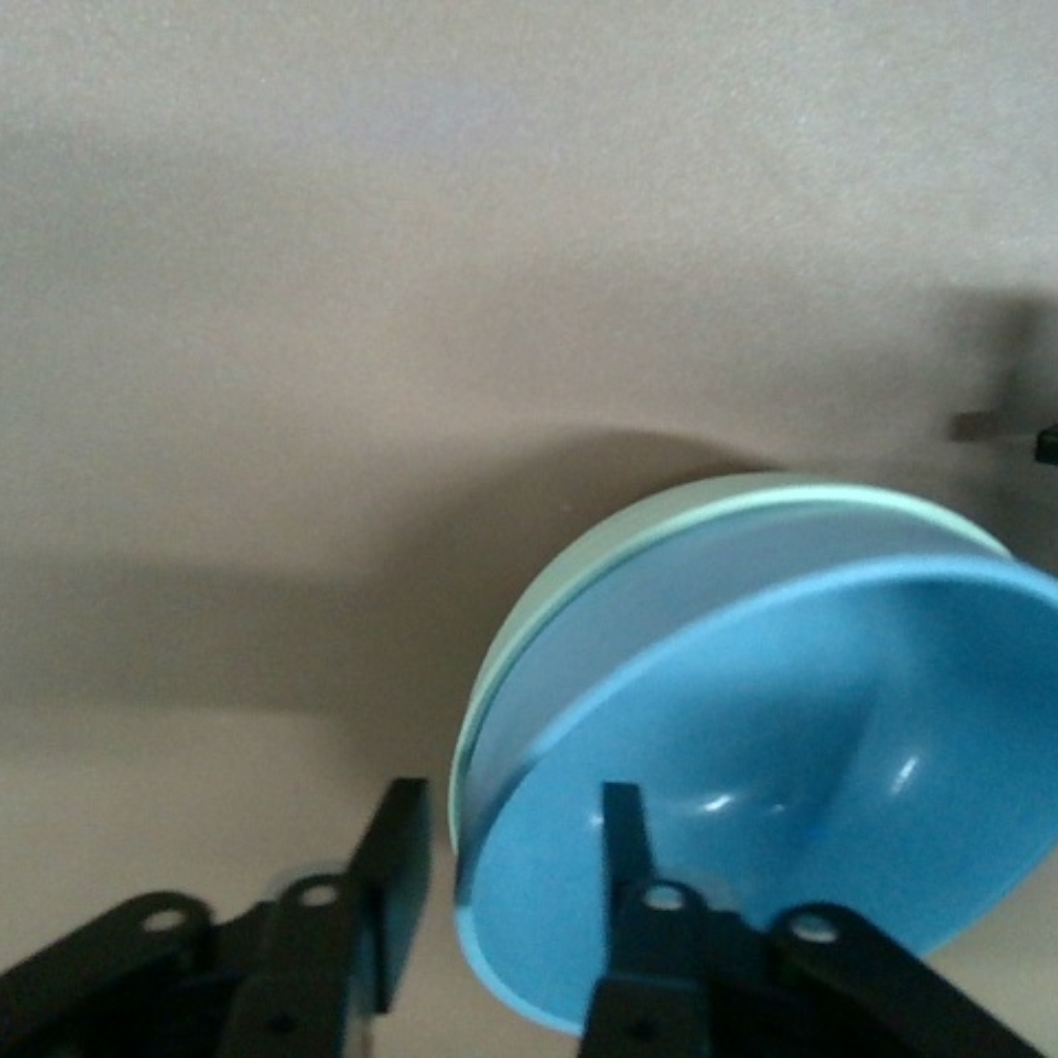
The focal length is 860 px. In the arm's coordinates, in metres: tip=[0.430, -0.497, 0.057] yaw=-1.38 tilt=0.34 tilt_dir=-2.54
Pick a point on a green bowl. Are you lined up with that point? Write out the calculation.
Green bowl: pixel (583, 578)
Going straight down, the gripper lands at: (492, 685)
Error right in the picture: about 0.018 m
Error up in the picture: about 0.050 m
Picture right, in the arm's axes = (cos(yaw), sin(yaw)) = (cos(-1.38), sin(-1.38)) = (0.190, -0.982)
Picture up, in the arm's axes = (-sin(yaw), cos(yaw)) = (0.982, 0.190)
Move = error right * picture right + error up * picture up = 0.018 * (0.190, -0.982) + 0.050 * (0.982, 0.190) = (0.053, -0.008) m
New position = tip + move = (0.430, -0.497) + (0.053, -0.008) = (0.483, -0.505) m
Length of the move = sqrt(0.053^2 + (-0.008)^2) = 0.054 m
Lined up (within 0.02 m)? 0.054 >= 0.02, so no
